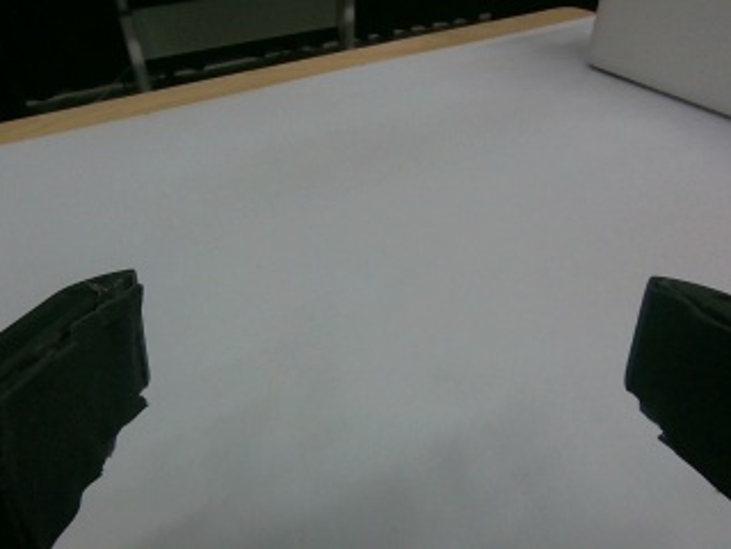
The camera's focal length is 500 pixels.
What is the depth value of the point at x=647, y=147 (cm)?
35.1 cm
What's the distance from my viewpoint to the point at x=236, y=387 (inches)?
7.6 in
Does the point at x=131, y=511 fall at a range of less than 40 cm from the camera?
Yes
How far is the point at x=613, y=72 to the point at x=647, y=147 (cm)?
13.1 cm
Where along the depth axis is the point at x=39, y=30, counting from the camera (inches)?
66.4 in
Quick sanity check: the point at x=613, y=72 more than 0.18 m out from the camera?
Yes
